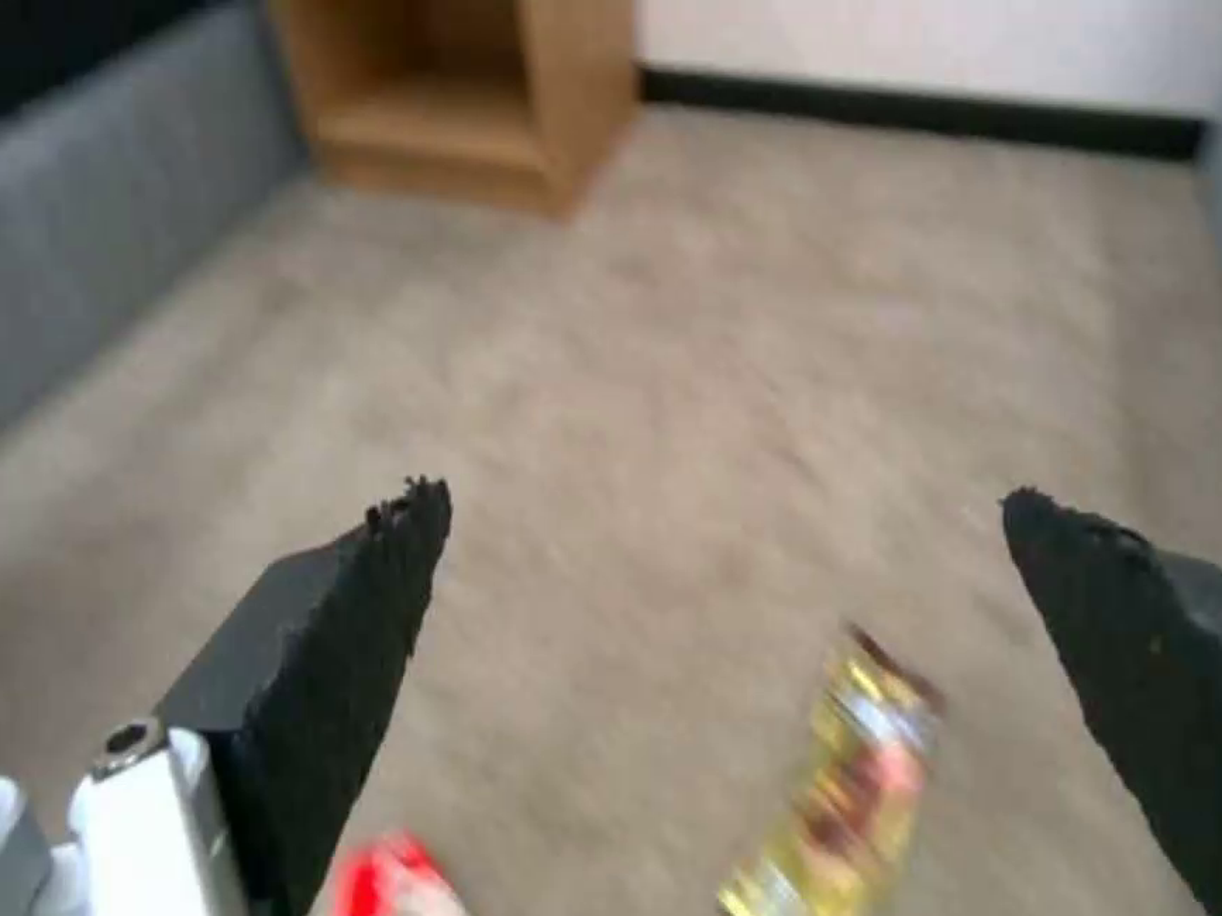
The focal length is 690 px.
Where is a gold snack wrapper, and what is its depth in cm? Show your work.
Position in the image: (808, 892)
Edges: (800, 783), (911, 835)
Size in pixels = √((911 - 800)² + (835 - 783)²) = 123 px
Real size ≈ 7.9 cm
Distance = focal length · real size / size in pixels = 690 · 7.9 / 123 = 44.3 cm
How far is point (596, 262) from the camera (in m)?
0.881
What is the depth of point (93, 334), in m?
0.796
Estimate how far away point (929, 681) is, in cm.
52.4
